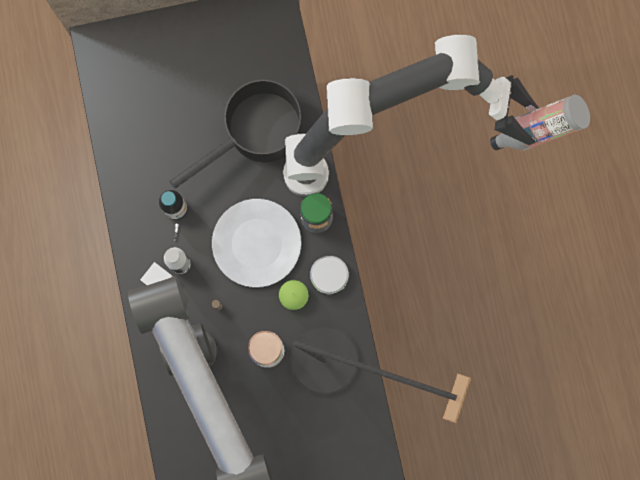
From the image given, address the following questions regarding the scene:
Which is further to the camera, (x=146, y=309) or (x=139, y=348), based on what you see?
(x=139, y=348)

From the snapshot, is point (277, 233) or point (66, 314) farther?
point (66, 314)

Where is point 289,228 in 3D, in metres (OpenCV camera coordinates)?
(-0.069, -0.026, 2.620)

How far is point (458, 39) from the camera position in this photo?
7.067ft

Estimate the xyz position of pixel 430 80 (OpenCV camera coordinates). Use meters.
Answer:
(0.202, -0.292, 2.129)

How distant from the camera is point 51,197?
3.607m

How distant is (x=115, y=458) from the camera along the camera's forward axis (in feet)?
11.436

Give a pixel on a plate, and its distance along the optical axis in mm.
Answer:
[256,242], 2626 mm

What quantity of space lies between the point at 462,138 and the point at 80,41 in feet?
4.486

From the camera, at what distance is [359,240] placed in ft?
11.742

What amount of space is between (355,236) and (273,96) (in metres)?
0.983

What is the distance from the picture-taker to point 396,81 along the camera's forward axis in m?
2.100

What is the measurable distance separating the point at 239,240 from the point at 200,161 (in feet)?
0.679

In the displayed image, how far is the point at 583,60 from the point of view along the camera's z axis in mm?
3659

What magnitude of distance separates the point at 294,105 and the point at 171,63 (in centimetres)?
31.0

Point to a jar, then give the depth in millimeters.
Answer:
(316,213), 2507 millimeters

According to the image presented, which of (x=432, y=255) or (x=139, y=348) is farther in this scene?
(x=432, y=255)

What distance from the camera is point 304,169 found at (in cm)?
243.0

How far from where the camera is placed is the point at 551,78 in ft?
11.979
